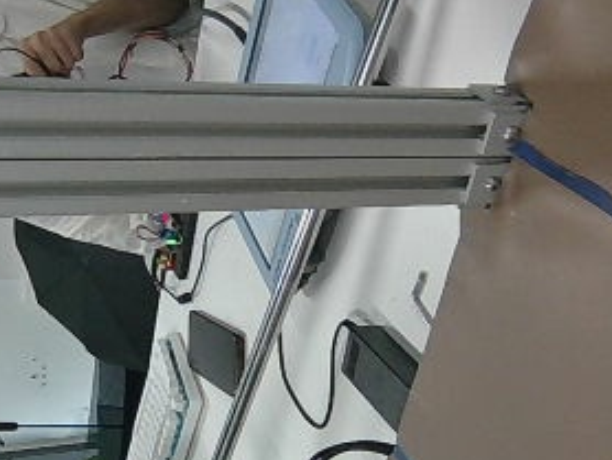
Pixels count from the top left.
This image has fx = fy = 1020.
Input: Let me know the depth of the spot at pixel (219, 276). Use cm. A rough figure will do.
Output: It's 119 centimeters away.
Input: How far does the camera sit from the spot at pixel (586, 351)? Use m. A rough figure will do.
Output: 0.55 meters.
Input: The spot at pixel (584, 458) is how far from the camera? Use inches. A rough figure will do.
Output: About 22 inches.
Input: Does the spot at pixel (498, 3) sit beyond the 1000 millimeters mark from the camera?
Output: no
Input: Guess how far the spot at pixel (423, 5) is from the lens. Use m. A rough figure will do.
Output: The spot at pixel (423, 5) sits about 0.81 meters away.
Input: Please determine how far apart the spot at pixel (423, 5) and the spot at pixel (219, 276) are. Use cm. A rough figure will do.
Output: Somewhere around 48 centimeters.
